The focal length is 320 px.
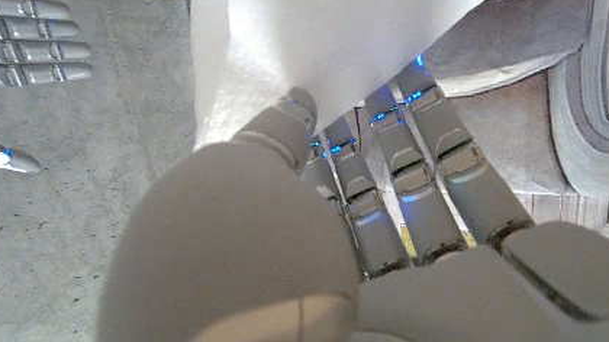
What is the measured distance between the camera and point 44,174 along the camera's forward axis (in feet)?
2.37

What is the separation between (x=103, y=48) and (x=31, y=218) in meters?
0.35

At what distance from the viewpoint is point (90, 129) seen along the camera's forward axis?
77.1 centimetres

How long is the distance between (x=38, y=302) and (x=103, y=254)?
135 millimetres

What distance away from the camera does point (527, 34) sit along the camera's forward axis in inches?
15.85

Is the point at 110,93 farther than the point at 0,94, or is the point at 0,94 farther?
the point at 110,93

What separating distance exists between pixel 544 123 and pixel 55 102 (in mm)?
883

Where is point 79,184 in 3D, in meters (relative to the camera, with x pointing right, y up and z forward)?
(-0.479, -0.030, 0.768)

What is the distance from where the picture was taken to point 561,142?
0.41 metres

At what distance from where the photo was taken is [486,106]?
0.46 m

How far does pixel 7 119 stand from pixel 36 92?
66 millimetres

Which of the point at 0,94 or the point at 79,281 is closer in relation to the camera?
the point at 0,94

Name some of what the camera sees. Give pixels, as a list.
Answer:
- white sheet (338, 15)

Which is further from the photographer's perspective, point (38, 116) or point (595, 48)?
point (38, 116)

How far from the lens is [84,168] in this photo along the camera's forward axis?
772 millimetres

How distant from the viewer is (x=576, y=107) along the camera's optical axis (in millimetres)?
389

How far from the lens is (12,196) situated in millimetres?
690

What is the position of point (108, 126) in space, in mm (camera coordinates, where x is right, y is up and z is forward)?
(-434, 89, 796)
